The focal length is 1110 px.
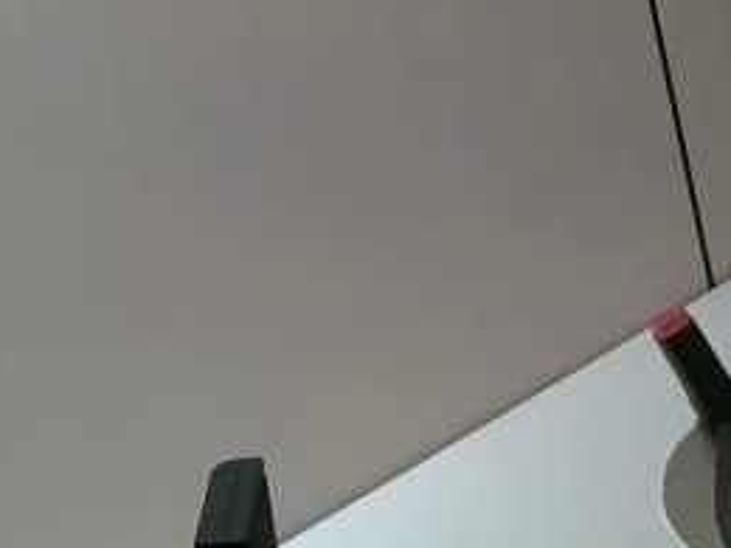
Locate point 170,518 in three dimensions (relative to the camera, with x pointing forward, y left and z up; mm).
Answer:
(527, 87, -108)

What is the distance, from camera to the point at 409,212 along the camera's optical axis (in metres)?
0.529

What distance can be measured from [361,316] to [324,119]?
3.88 inches

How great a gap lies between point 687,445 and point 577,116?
252mm

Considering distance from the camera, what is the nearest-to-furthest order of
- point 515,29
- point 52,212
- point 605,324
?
point 52,212
point 515,29
point 605,324

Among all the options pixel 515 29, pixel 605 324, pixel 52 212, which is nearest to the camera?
pixel 52 212

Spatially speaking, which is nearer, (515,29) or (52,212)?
(52,212)

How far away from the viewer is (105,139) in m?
0.457

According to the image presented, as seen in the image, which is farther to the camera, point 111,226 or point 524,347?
point 524,347

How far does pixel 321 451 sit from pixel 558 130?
0.636ft

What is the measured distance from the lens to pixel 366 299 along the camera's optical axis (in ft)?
1.752

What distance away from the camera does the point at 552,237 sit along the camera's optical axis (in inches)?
22.43

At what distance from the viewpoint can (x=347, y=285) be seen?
0.527m

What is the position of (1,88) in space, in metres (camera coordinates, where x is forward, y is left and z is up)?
(0.433, 0.141, 0.072)

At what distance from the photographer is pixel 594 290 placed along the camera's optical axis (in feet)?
1.942

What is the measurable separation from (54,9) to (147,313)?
13.6cm

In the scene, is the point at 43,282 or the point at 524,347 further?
the point at 524,347

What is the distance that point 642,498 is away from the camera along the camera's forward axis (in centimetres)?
50.0

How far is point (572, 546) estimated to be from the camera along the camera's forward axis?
0.488m

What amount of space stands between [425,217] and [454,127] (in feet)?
0.148

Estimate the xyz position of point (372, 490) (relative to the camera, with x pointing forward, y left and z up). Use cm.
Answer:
(56.4, -0.4, -10.4)

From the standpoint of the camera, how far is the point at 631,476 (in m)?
0.513

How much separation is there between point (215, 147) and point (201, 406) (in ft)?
0.388
